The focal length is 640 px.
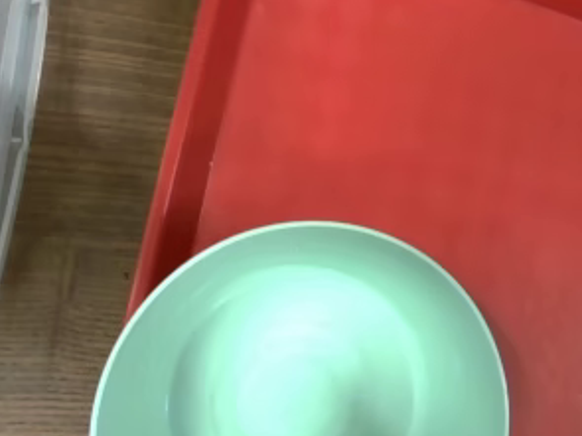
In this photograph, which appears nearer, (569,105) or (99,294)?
(99,294)

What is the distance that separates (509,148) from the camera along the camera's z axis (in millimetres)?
247

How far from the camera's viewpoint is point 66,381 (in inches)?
8.74

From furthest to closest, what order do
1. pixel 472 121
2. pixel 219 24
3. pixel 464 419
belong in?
1. pixel 472 121
2. pixel 219 24
3. pixel 464 419

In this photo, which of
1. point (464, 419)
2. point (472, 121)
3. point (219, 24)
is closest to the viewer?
point (464, 419)

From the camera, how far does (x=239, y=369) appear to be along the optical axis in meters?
0.224

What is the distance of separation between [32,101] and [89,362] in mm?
87

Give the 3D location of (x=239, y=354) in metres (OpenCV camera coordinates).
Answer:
(-0.017, 0.047, 0.224)

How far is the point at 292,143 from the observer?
236mm

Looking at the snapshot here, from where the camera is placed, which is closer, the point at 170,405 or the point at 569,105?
the point at 170,405

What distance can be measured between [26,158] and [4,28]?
0.041 metres

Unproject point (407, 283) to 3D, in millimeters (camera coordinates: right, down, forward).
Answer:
(38, 21, 207)

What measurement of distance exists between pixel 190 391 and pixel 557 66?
190mm

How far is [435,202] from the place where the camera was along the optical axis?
24.1 centimetres

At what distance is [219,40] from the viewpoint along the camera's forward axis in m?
0.226

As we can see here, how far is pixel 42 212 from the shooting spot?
22.6cm

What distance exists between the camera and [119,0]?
234mm

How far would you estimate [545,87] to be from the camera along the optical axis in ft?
0.823

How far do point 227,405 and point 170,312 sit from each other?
0.045 metres

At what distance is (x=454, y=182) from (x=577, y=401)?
103mm

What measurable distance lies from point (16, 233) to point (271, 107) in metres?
0.094

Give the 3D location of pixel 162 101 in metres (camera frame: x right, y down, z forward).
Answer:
(-0.043, -0.040, 0.234)
